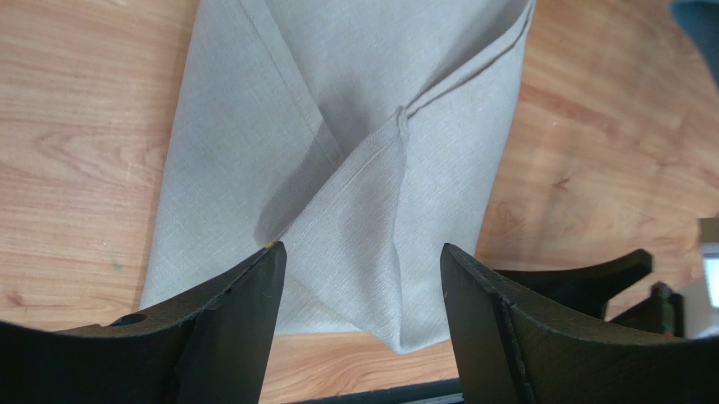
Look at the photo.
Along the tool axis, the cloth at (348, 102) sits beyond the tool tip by 11 centimeters.
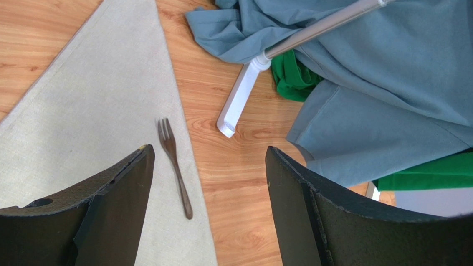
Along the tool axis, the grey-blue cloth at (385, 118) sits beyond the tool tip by 17 centimeters.
